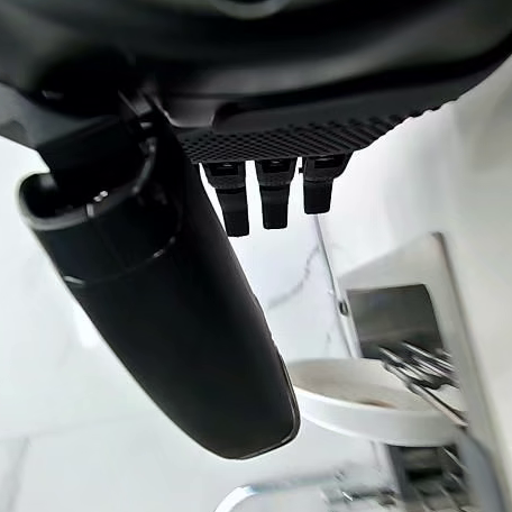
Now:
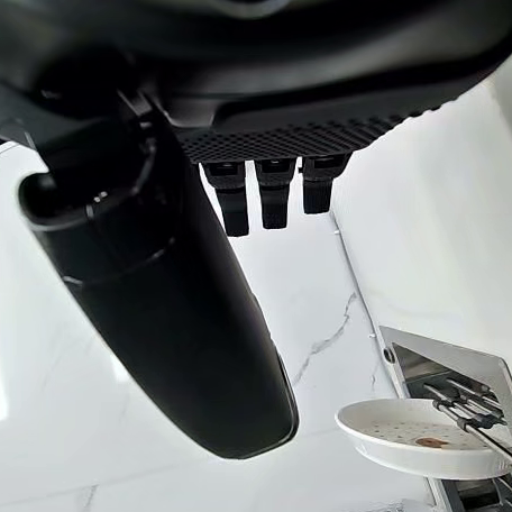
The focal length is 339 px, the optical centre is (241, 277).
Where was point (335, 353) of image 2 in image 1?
[291, 310]
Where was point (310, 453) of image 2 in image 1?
hidden
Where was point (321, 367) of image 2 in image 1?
[276, 324]
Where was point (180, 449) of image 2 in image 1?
[121, 402]
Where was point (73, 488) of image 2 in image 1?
[5, 438]
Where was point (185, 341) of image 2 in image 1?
on the gripper
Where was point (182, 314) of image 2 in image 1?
on the gripper
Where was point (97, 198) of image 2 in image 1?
on the gripper
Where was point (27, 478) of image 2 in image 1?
out of view
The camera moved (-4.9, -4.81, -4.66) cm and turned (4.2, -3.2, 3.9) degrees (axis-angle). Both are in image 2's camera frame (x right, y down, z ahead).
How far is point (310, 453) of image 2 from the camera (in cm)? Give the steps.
Same point in image 1: hidden, so can't triangulate
Depth ≈ 64.0 cm
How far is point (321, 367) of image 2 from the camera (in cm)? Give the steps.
Same point in image 1: (276, 324)
Lens distortion: small
Corrected for the turn = (276, 324) rotated by (-4.2, 3.2, -3.9) degrees = (300, 347)
Disparity in x = 300 - 321 = -21 px
Pixels from centre = 300 - 241 = 59 px
Depth = (focal length × move right - pixels from centre × move ahead) / disparity = (339 × (-4.9) - 59 × (-4.66)) / (-21) = (-1661.1 - (-274.94)) / (-21) = -1386.16 / (-21) = 66.0 cm
